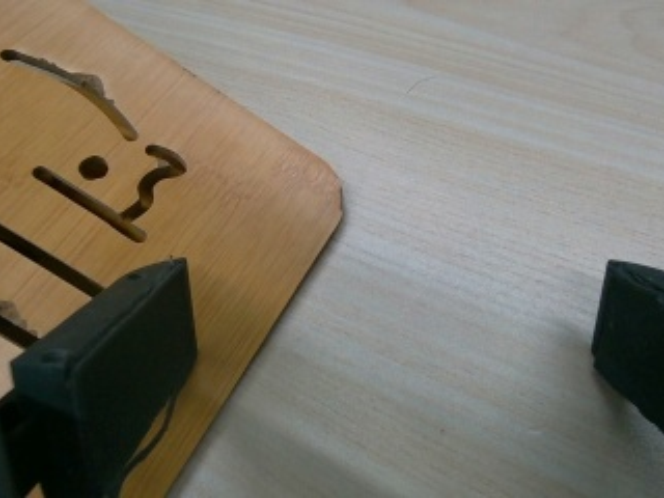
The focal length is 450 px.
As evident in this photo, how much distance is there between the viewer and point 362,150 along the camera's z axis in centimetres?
13.4

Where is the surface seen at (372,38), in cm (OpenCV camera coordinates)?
(1.5, -7.5, 15.9)

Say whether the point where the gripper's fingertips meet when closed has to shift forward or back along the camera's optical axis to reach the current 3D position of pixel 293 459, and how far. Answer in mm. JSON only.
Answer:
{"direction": "back", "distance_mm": 17}

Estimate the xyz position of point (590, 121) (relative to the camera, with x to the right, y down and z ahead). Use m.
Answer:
(0.076, -0.037, 0.128)

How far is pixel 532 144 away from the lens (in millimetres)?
127

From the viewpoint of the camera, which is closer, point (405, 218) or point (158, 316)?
point (158, 316)

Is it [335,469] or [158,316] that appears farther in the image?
[335,469]

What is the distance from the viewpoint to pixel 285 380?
4.06 inches

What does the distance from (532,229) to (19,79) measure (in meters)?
0.131

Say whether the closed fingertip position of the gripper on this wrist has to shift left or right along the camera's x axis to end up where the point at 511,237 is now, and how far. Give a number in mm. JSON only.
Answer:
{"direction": "right", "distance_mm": 32}

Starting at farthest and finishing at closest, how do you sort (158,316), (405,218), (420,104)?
(420,104) > (405,218) > (158,316)

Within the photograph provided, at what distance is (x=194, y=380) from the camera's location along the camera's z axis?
100 millimetres

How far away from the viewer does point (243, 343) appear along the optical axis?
0.344 feet

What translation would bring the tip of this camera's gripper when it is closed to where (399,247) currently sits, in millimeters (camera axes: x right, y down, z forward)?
(3, -7, 4)

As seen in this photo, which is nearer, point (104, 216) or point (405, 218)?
point (104, 216)

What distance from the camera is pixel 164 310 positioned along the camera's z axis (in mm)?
74

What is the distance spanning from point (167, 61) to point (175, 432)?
0.083 metres

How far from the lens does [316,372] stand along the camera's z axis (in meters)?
0.103

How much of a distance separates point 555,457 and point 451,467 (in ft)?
0.068

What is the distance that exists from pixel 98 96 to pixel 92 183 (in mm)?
21

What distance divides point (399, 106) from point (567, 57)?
5.8 centimetres

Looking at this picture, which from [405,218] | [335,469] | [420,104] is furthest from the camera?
[420,104]

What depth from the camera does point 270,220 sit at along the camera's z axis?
11.0 centimetres

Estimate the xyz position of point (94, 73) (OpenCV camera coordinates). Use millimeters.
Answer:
(-53, -39, 102)

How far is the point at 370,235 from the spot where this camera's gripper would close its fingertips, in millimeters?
13

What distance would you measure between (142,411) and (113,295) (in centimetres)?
1.8

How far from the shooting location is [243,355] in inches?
4.09
